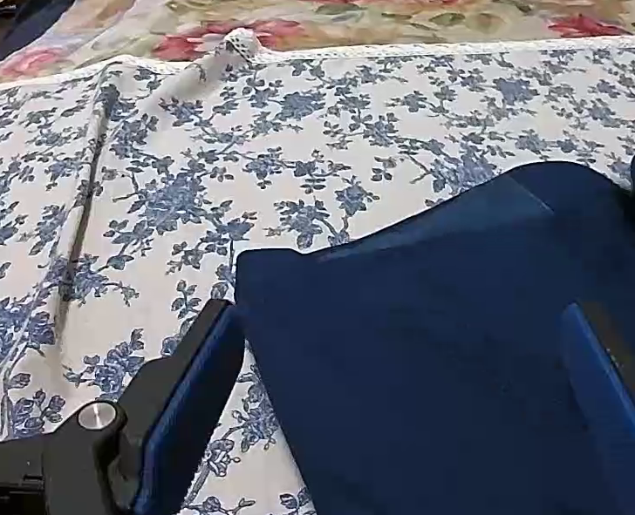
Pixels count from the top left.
From the viewpoint of this photo, the navy garment seen at (x=466, y=373) is 23.1 centimetres away.
The photo places the spot at pixel (x=43, y=231) at a depth of 35.4 centimetres.
Looking through the camera, the spot at pixel (x=597, y=84) is about 51.0 centimetres away.
The camera sees the spot at pixel (x=140, y=87) at a depth of 54.1 centimetres.
The z-distance from the camera to the spot at pixel (x=45, y=16) is 90.5 centimetres.
Of the spot at pixel (x=51, y=323) and the spot at pixel (x=84, y=245), the one in front from the camera's view is the spot at pixel (x=51, y=323).
Between the navy garment seen at (x=466, y=373) and the spot at pixel (x=140, y=87), the distance is 46.6 centimetres.
The camera is separated from the spot at pixel (x=114, y=281) by 31.4 centimetres.
